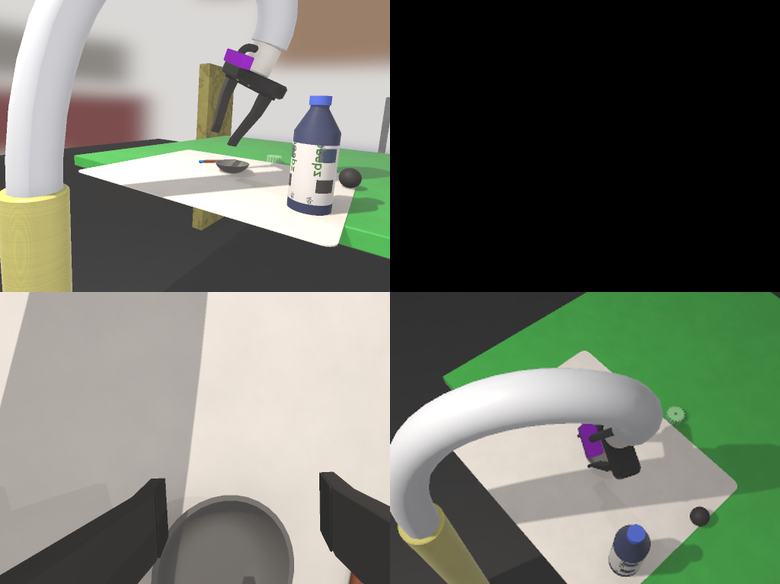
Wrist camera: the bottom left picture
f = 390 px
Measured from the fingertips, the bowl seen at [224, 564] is 0.092 metres away.
